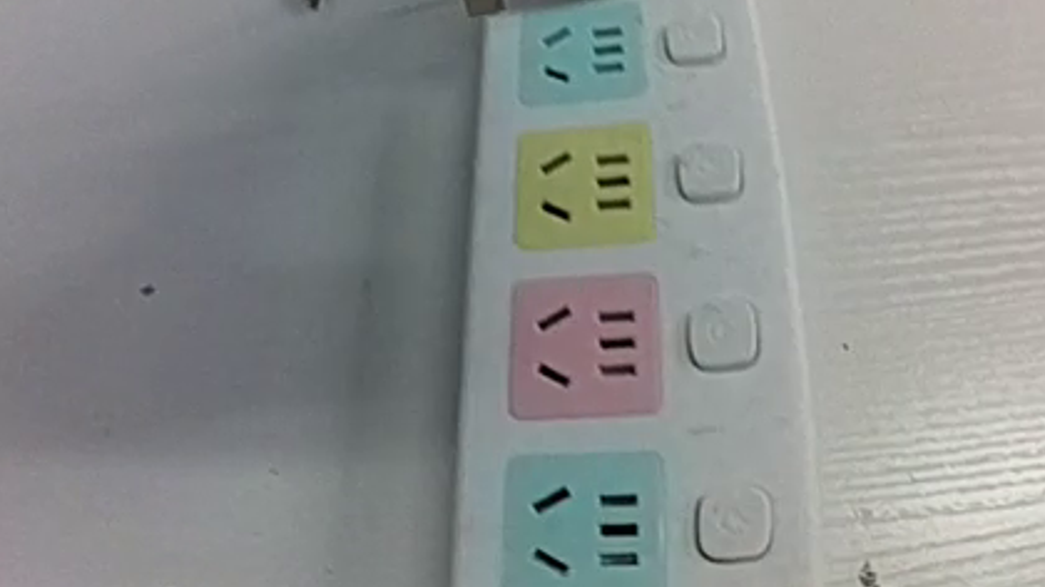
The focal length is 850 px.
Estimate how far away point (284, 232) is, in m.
0.258
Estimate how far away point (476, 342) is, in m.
0.194
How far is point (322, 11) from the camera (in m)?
0.301
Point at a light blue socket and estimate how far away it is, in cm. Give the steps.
Location: (568, 501)
Endpoints: (503, 533), (663, 533)
Size in pixels = 663 - 503 = 160 px
Actual size ~ 3.3 cm
Depth = focal length * actual size / size in pixels = 850 * 3.3 / 160 = 17.5 cm
